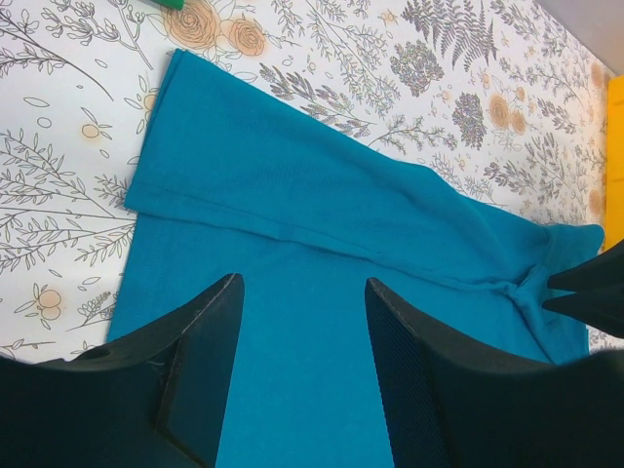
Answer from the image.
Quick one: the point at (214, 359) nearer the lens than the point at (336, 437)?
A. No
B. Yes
B
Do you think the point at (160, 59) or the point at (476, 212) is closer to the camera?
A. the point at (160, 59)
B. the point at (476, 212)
A
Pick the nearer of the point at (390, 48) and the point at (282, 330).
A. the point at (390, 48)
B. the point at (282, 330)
B
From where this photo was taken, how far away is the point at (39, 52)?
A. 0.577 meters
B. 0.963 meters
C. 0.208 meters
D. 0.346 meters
C
